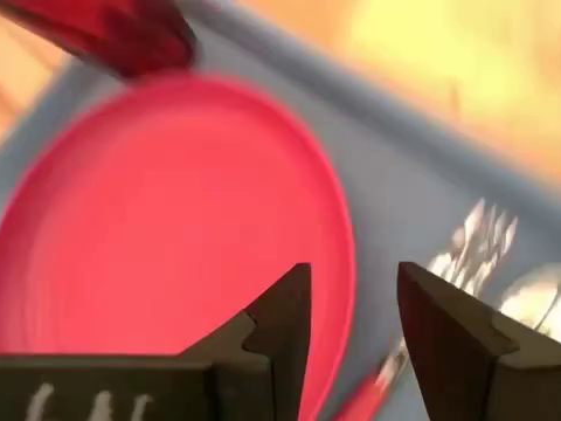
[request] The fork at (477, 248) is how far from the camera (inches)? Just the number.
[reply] 6.8
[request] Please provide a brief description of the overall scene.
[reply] A bright red plate rests on a bluish-grey tray, with metal cutlery, including a fork, to its right. A dark red, blurred object is visible at the upper left, and a warm-toned surface lies beyond the tray. The black fingers of a gripper appear in the foreground.
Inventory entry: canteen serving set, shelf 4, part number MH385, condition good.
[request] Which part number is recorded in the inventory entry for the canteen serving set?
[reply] The recorded part number is MH385.
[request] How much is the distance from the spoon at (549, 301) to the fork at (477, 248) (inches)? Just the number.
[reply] 1.5
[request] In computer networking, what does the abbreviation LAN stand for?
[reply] Local area network
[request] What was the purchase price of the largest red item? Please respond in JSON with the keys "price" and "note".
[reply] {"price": null, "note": "The price cannot be determined from the photo."}
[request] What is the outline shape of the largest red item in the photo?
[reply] Round
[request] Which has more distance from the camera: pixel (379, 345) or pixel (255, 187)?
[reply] pixel (255, 187)
